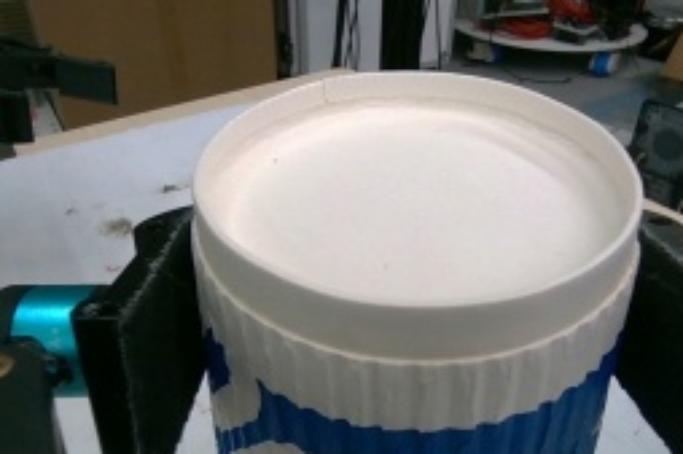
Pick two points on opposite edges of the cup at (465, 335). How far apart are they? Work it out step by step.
Real size ~ 5.4 cm
Edges: (208, 335), (617, 335)
Size in pixels = 617 - 208 = 409 px
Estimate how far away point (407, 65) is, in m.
1.490
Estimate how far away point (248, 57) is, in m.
1.995
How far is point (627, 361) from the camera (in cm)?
9.5
